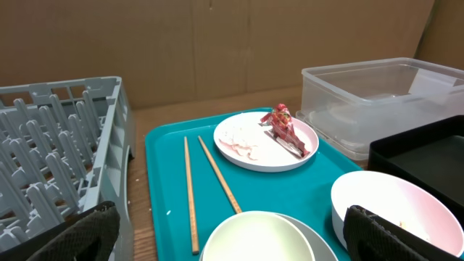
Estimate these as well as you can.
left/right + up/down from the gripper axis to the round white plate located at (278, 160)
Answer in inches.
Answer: 2.9 inches right, 5.6 inches down
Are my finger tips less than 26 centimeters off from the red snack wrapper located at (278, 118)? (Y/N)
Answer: N
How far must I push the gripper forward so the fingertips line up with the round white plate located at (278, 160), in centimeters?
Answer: roughly 25.9 centimeters
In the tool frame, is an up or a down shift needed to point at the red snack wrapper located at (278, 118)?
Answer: down
